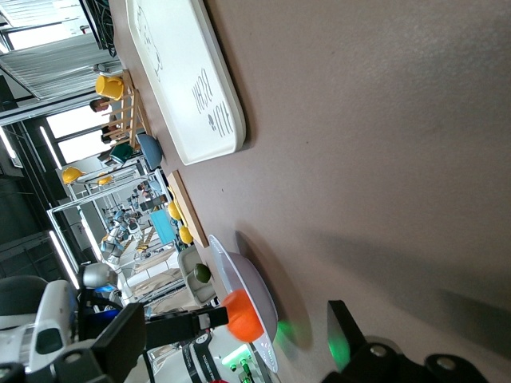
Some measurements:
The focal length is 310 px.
Determine if the end effector, advanced 60 cm along its pointing direction, would still be short of the orange seen at column 241, row 315. Write 1 for yes and 0 for no.
Answer: 0
